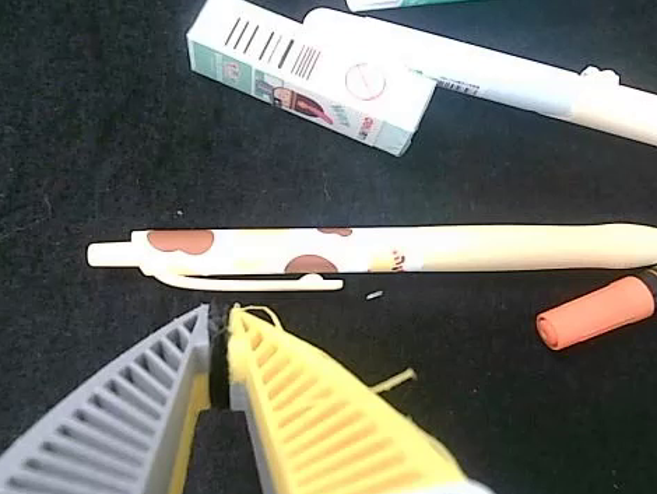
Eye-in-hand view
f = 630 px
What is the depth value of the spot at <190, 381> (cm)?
Around 11.6 cm.
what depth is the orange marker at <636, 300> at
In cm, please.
Around 16.2 cm.
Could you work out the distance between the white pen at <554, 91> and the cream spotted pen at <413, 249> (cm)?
Around 5.7 cm.
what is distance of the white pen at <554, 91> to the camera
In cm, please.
Around 16.9 cm.
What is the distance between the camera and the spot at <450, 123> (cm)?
Around 17.5 cm.
